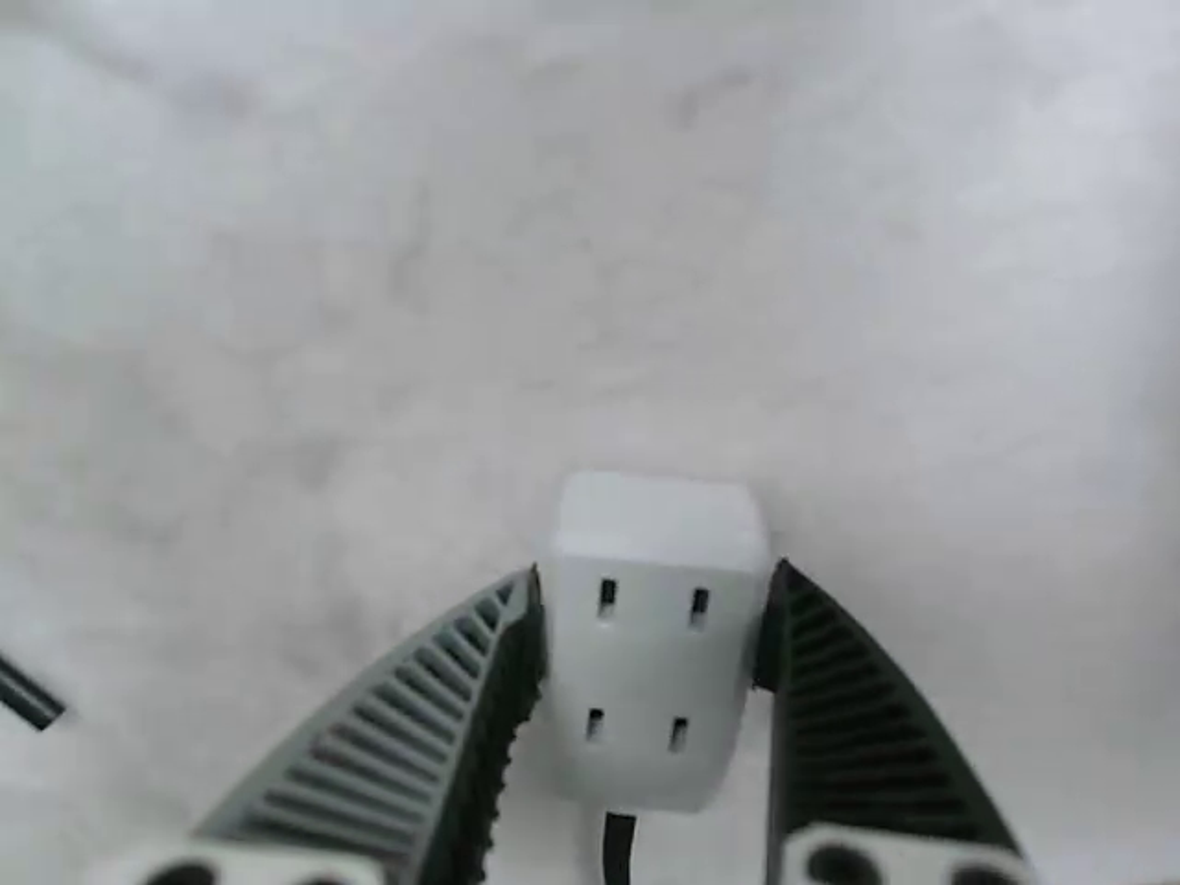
what length is the white outlet socket
(A) 5 centimetres
(B) 10 centimetres
A

From this photo, how wide is the white outlet socket?
(A) 13 centimetres
(B) 1 centimetre
(C) 3 centimetres
(D) 6 centimetres
C

Where along the depth axis is the white outlet socket, counting from the camera?
(A) 2 centimetres
(B) 5 centimetres
(C) 1 centimetre
(D) 11 centimetres
D

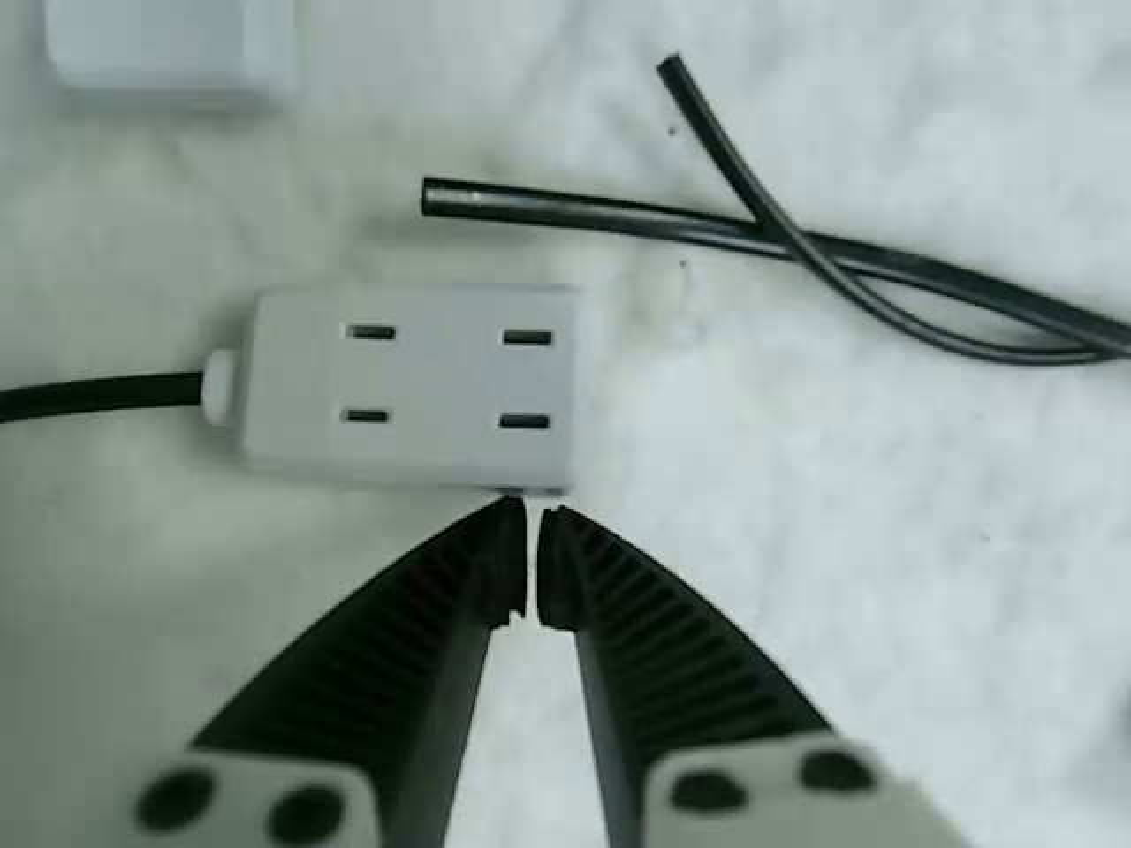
what length is the socket block
(A) 23 centimetres
(B) 47 centimetres
(C) 5 centimetres
(D) 11 centimetres
C

From this photo, how wide is the socket block?
(A) 5 centimetres
(B) 2 centimetres
(C) 3 centimetres
C

Where along the depth axis is the socket block, counting from the camera?
(A) 6 centimetres
(B) 8 centimetres
(C) 12 centimetres
C

